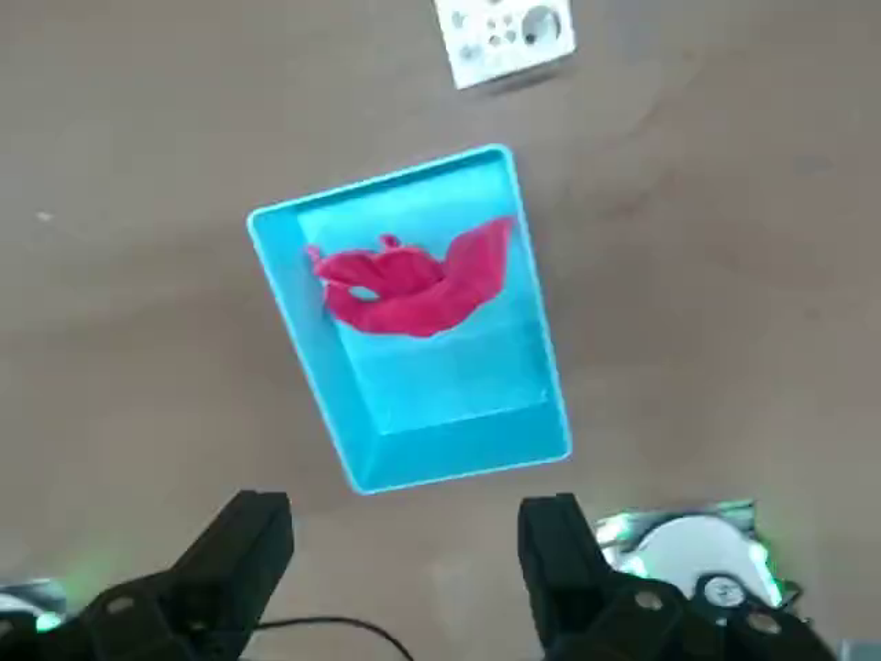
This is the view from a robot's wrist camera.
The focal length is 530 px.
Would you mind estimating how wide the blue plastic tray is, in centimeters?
26.6
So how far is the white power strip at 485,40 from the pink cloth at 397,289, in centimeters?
25.6
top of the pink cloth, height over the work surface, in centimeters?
4.9
